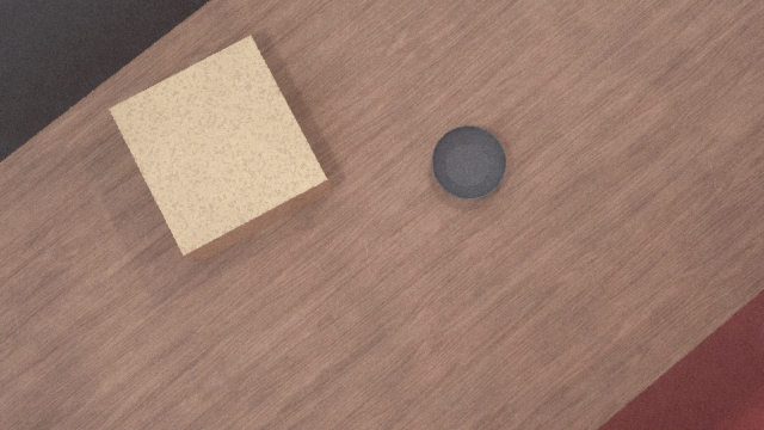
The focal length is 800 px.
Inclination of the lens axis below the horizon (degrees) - 84 deg
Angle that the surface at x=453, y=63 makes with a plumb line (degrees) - 90 deg
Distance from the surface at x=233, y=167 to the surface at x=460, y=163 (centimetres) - 26.6 centimetres
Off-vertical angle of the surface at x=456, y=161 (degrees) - 90 deg
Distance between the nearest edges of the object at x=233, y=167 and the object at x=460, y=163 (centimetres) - 11.7 centimetres
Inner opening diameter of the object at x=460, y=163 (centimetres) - 8.4 centimetres
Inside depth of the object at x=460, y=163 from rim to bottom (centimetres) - 2.2 centimetres
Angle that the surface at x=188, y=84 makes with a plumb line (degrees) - 90 deg
